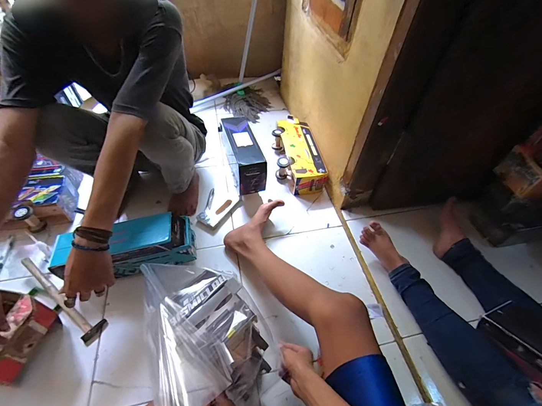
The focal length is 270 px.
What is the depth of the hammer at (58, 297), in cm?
77.6
